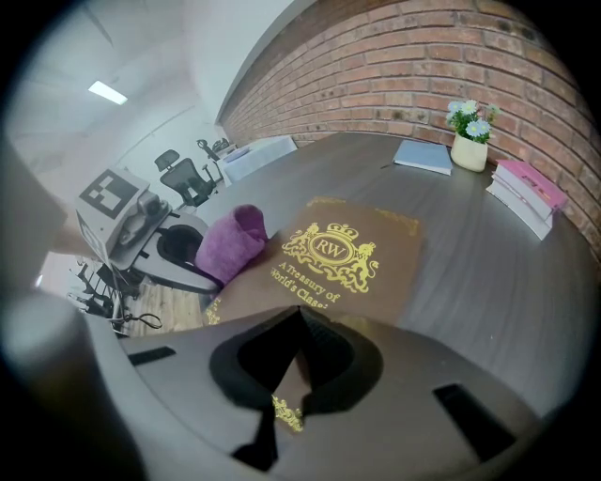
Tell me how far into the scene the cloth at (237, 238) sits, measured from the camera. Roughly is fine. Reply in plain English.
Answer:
The distance between the lens and the cloth at (237, 238) is 13 centimetres.
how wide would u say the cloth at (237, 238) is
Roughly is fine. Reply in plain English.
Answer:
Edge to edge, the cloth at (237, 238) spans 5 centimetres.
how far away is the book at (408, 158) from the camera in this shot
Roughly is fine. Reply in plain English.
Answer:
Relative to the camera, the book at (408, 158) sits at a depth of 29 centimetres.
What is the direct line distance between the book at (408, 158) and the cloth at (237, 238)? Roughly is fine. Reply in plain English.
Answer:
The straight-line distance between the book at (408, 158) and the cloth at (237, 238) is 43 centimetres.
